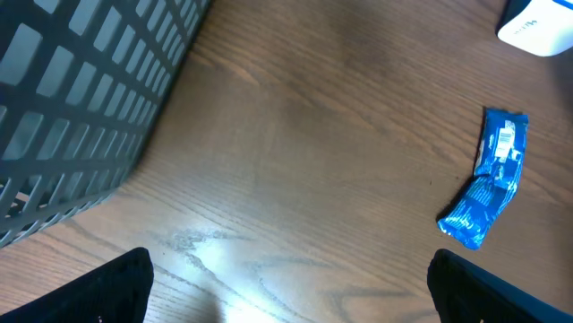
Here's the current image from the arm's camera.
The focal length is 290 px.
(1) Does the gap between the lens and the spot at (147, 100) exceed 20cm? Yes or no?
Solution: yes
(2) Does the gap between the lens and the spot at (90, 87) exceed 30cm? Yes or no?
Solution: no
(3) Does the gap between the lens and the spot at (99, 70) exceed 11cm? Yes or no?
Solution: yes
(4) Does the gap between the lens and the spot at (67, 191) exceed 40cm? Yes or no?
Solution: no
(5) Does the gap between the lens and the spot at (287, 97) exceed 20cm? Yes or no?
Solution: yes
